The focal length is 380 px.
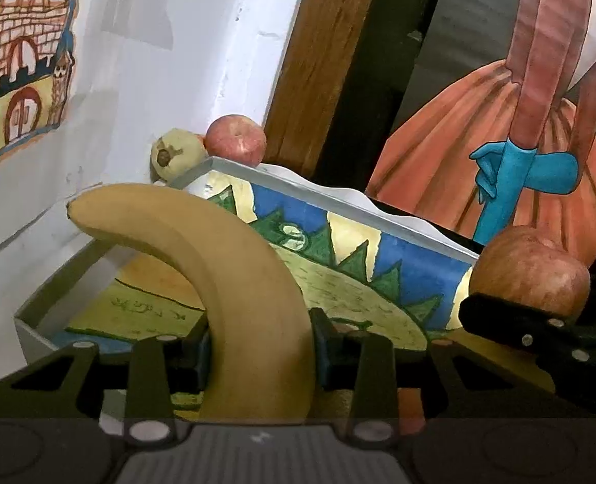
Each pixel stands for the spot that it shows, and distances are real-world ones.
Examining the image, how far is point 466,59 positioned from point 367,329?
0.531 meters

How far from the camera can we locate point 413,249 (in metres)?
0.351

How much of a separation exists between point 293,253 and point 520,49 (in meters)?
0.572

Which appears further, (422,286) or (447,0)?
(447,0)

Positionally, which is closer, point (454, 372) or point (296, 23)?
point (454, 372)

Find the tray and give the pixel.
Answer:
[366, 208]

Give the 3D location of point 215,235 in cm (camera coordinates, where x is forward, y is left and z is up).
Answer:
(13.6, 3.0, 0.2)

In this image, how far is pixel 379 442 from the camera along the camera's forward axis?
57 mm

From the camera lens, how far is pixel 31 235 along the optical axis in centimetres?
19.2

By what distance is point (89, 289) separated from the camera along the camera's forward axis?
0.190 m

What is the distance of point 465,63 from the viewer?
559mm

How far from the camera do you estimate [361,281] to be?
30.9 cm

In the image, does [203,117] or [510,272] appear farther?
[203,117]

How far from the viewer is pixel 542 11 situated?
481 mm

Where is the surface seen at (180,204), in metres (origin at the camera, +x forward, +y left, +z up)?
(0.142, 0.045, 0.015)

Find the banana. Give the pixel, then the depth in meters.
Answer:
(238, 283), 0.123 meters

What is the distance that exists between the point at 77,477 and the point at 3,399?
0.098 ft

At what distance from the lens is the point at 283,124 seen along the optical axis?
0.446 meters

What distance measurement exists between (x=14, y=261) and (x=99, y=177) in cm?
10.0
